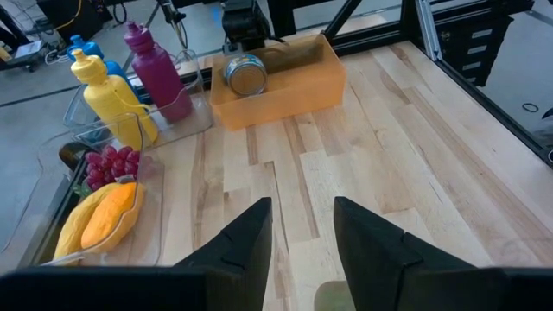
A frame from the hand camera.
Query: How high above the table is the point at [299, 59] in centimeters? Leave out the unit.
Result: 2.3
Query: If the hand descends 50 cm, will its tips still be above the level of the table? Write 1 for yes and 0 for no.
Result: 0
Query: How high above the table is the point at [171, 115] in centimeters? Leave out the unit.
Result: 2.7
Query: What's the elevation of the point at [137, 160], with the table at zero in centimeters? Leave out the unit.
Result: 3.9
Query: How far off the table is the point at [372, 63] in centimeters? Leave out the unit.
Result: 0.0
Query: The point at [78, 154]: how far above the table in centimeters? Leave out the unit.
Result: 2.0
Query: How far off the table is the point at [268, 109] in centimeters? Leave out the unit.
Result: 3.1
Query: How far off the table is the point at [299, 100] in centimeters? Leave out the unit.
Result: 3.3
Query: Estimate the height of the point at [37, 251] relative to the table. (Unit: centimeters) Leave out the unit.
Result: 1.5
